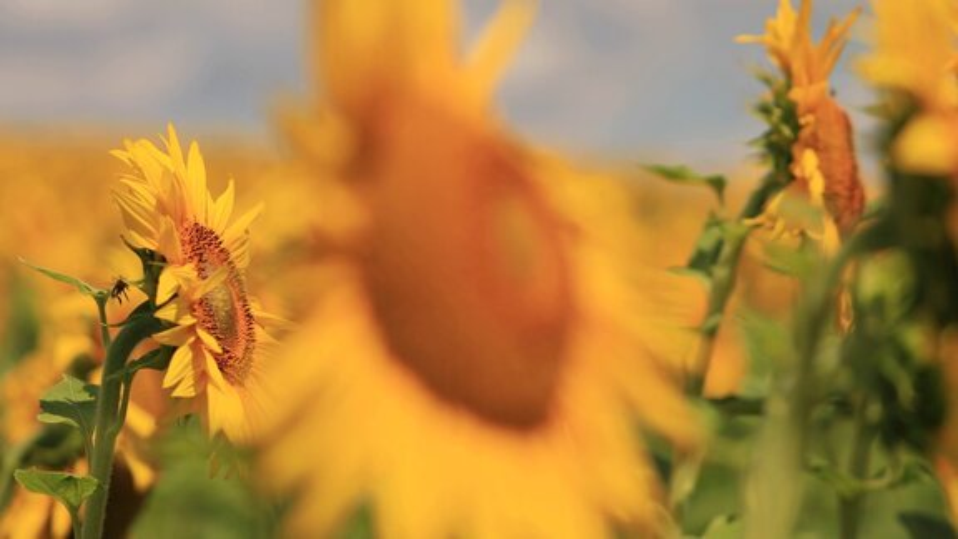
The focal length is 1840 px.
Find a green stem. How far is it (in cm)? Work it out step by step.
Position in the image: (727, 280)
Endpoints: (689, 393), (767, 177)
Size in the image = √((767 - 689)² + (393 - 177)²) = 230 px
Physical size ≈ 16.7 cm
Depth = focal length × physical size / size in the image = 1840 × 16.7 / 230 = 133.6 cm
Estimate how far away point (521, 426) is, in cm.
96.2
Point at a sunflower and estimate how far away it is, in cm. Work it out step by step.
Position in the image: (197, 283)
Endpoints: (170, 127), (240, 440)
Size in the image = √((240 - 170)² + (440 - 127)²) = 321 px
Physical size ≈ 18.0 cm
Depth = focal length × physical size / size in the image = 1840 × 18.0 / 321 = 103.2 cm
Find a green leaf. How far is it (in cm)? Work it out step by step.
Position in the image: (69, 281)
Endpoints: (20, 260), (107, 296)
Size in the image = √((107 - 20)² + (296 - 260)²) = 94 px
Physical size ≈ 5.3 cm
Depth = focal length × physical size / size in the image = 1840 × 5.3 / 94 = 103.7 cm
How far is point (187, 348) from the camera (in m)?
1.004
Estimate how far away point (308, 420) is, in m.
0.898
